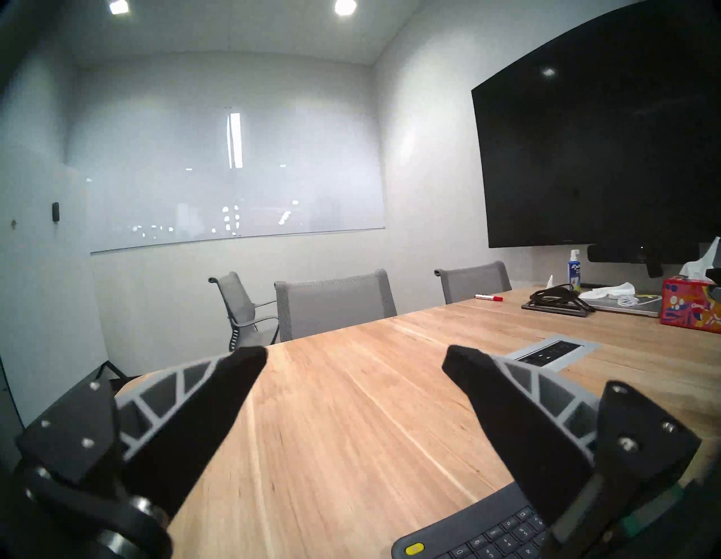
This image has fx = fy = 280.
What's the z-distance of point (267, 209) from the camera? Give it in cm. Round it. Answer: 251
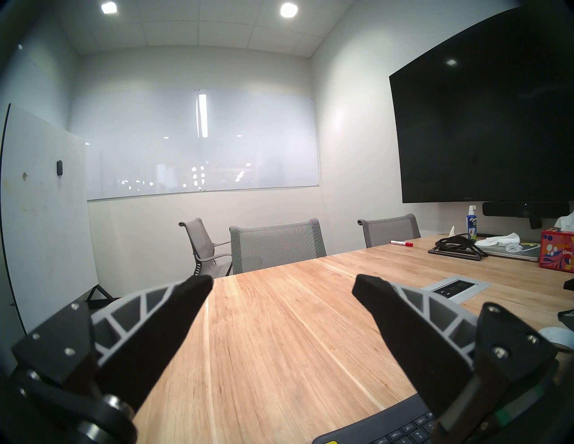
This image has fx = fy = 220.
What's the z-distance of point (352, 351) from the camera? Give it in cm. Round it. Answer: 35
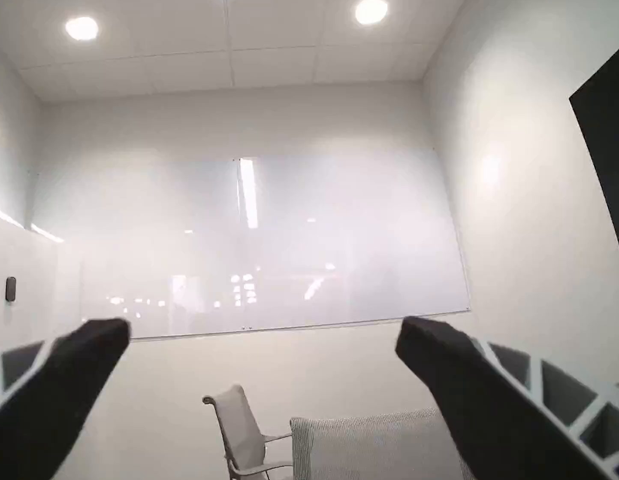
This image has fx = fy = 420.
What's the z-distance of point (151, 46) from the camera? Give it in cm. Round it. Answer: 255
